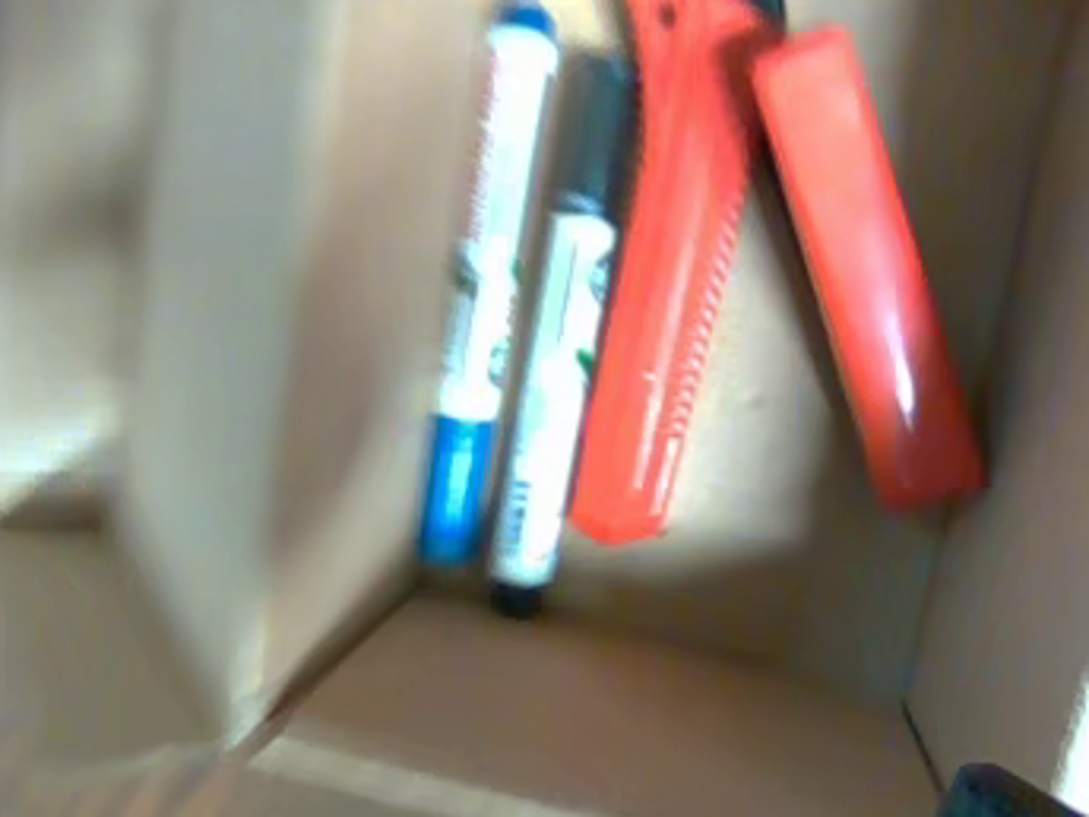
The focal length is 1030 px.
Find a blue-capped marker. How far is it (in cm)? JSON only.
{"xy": [520, 36], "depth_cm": 24.6}
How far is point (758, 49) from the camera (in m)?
0.24
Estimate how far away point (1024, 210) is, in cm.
23.7
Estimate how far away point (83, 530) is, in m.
0.30
